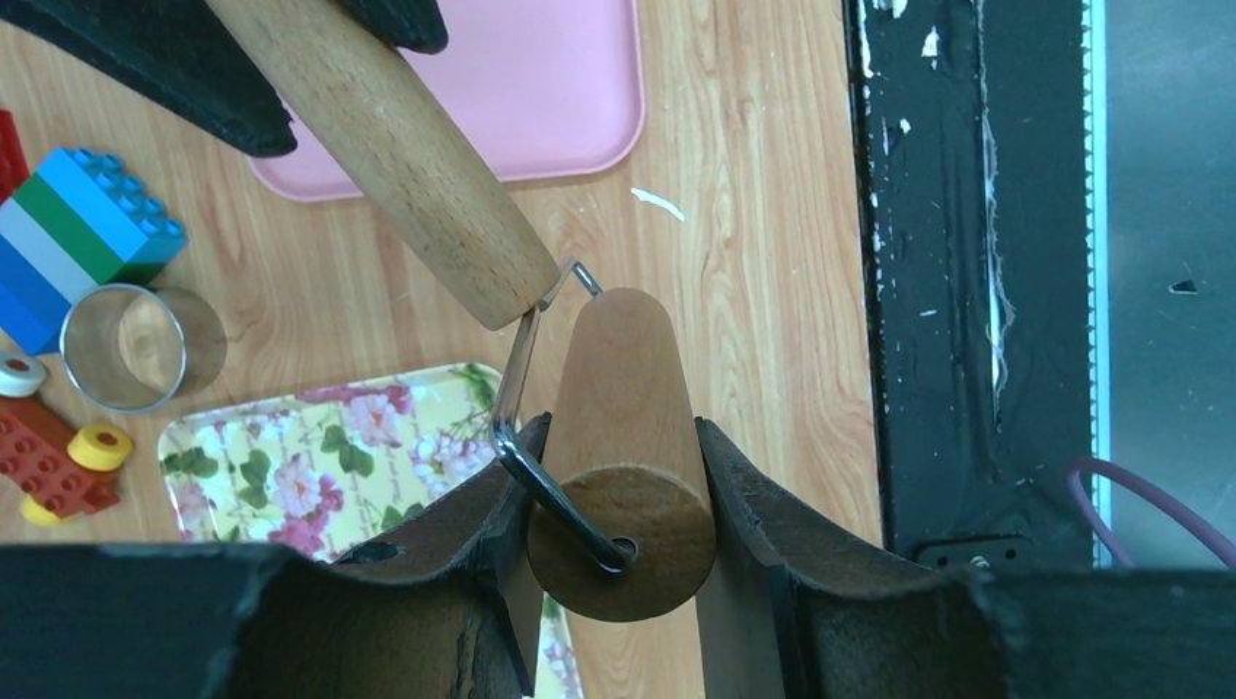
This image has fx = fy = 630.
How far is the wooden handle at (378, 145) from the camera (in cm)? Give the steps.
Real span ≈ 2.1 cm
Endpoints: (347, 172), (433, 99)
Span in the image = sqrt((433 - 347)^2 + (172 - 99)^2) = 113 px
Depth = focal length * real span / span in the image = 630 * 2.1 / 113 = 11.7 cm
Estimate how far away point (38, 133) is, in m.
0.354
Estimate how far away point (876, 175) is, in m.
0.349
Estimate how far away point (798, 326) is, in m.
0.362
